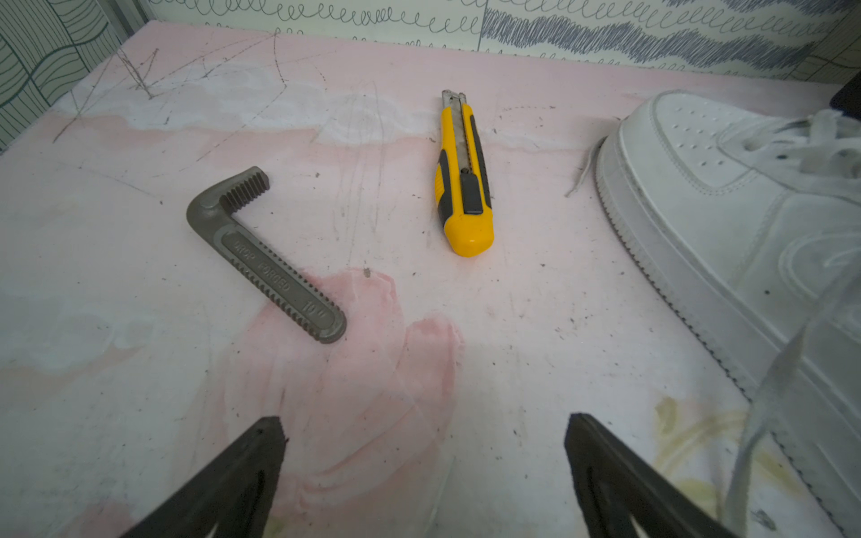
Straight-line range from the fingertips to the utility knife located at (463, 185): 13.7 centimetres.
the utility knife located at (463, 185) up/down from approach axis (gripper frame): 4.2 centimetres up.
